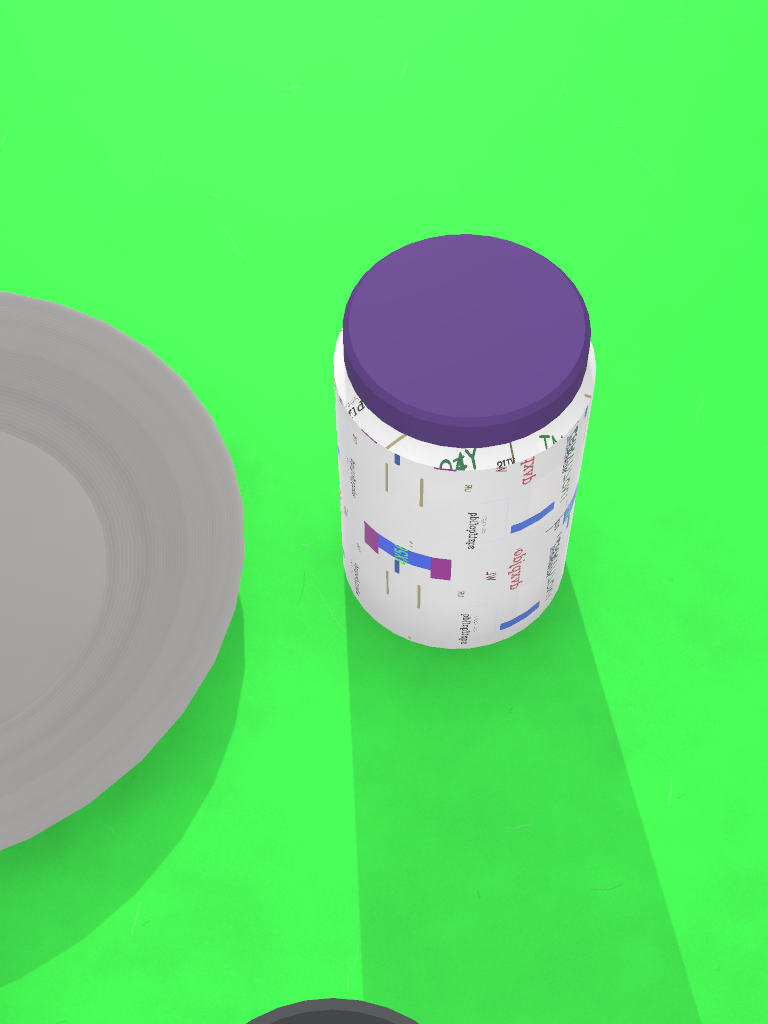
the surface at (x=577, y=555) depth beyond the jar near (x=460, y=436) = 13 cm
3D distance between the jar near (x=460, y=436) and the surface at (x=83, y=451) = 21 cm
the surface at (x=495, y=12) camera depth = 80 cm
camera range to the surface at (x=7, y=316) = 67 cm
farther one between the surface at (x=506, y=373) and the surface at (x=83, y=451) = the surface at (x=83, y=451)
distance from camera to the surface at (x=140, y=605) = 61 cm
